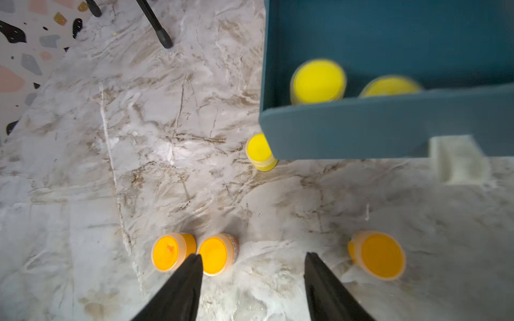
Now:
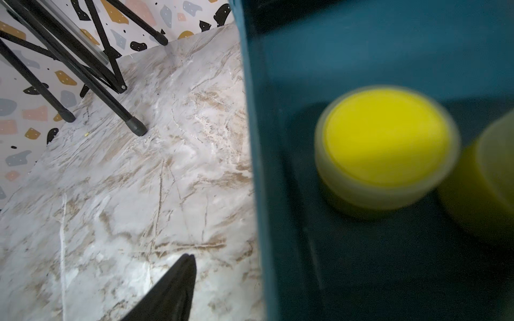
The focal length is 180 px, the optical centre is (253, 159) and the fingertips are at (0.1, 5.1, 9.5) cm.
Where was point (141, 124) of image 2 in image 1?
[168, 37]
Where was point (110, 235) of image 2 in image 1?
[142, 121]
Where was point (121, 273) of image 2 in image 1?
[151, 145]
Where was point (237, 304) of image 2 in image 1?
[226, 174]
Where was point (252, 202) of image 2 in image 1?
[249, 119]
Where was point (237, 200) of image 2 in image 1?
[238, 116]
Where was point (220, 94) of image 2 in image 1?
[241, 27]
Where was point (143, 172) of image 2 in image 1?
[168, 80]
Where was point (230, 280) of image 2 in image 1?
[224, 161]
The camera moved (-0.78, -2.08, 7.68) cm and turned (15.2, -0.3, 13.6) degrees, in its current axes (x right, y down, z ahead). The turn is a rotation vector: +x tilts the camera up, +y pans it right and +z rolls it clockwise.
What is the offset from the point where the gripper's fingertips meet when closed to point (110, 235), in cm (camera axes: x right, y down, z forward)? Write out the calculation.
Same point in image 1: (142, 121)
Lens distortion: small, but non-square pixels can throw off triangulation
Depth by eye ≈ 20.9 cm
Right of the camera ≈ -16.5 cm
Down from the camera ≈ 8.2 cm
Offset = (right, down, depth) - fingertips = (-16.5, 8.2, 20.9) - (0.1, 5.1, 9.5) = (-16.6, 3.1, 11.4) cm
Would closing now pinch that exact spot? no
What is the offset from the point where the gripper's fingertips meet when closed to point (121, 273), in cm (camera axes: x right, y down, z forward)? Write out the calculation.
Same point in image 1: (151, 145)
Lens distortion: small, but non-square pixels can throw off triangulation
Depth by eye ≈ 18.2 cm
Right of the camera ≈ -13.3 cm
Down from the camera ≈ 10.8 cm
Offset = (right, down, depth) - fingertips = (-13.3, 10.8, 18.2) - (0.1, 5.1, 9.5) = (-13.4, 5.7, 8.7) cm
Would closing now pinch that exact spot? no
